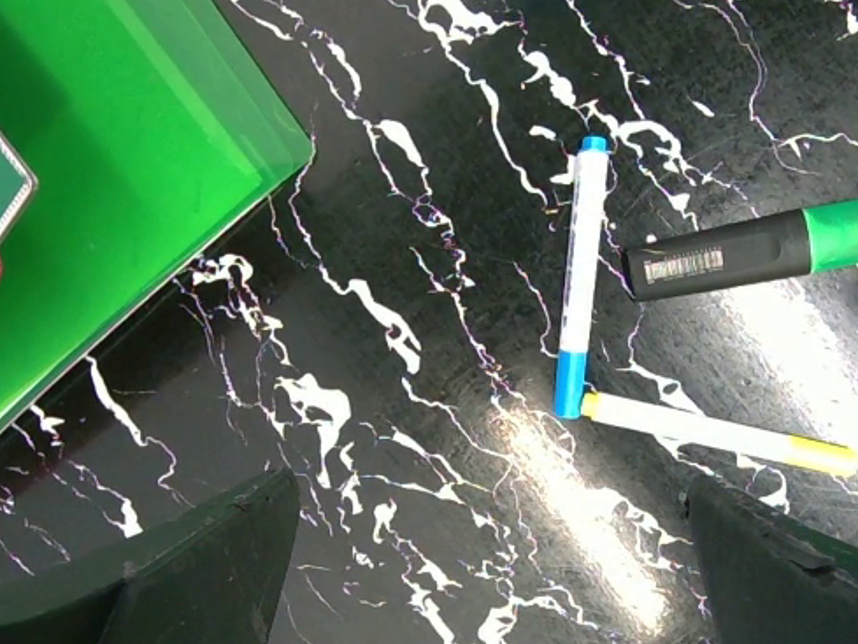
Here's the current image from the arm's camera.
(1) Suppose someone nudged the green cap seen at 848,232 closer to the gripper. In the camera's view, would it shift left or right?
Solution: Left.
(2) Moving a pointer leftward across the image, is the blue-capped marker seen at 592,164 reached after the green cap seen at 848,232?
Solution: Yes.
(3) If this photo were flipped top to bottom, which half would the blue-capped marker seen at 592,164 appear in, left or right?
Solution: Right.
